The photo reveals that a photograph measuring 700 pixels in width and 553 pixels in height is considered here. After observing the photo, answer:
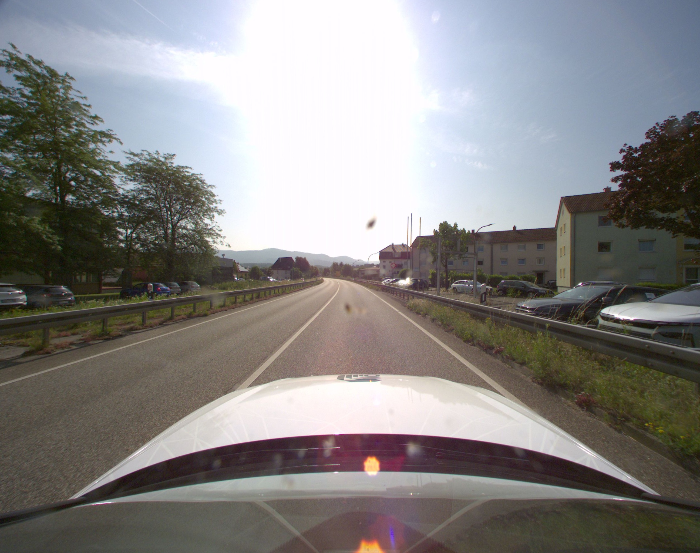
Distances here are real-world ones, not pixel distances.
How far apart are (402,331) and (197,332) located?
19.3 ft

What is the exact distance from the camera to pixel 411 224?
27055mm

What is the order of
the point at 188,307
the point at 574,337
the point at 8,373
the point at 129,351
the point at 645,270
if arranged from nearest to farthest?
1. the point at 574,337
2. the point at 8,373
3. the point at 129,351
4. the point at 188,307
5. the point at 645,270

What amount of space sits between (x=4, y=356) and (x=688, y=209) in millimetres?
24493

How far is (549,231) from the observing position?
1905 inches

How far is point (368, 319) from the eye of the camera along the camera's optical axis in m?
9.28

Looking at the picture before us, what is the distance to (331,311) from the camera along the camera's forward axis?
11.7 metres

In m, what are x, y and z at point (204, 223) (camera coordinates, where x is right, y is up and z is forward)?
(-20.07, 6.72, 34.94)

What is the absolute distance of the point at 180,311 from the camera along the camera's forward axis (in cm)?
1110

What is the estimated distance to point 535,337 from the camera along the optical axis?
4.67 meters

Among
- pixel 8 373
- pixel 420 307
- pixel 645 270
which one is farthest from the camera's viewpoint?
pixel 645 270

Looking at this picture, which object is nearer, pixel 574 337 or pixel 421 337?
pixel 574 337

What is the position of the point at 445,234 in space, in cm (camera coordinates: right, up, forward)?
(1000, 442, 2887)

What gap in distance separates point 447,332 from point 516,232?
54.2 meters

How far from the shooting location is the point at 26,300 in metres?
13.6

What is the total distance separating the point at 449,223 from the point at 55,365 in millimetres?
29202

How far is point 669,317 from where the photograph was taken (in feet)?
13.9

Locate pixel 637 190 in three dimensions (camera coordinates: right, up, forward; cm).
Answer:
(1322, 391, 1224)

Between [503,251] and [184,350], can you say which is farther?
[503,251]

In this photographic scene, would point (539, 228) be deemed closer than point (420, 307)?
No

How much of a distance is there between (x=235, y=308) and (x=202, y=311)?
207cm

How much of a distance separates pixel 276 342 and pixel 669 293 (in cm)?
830

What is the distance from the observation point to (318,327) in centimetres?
782
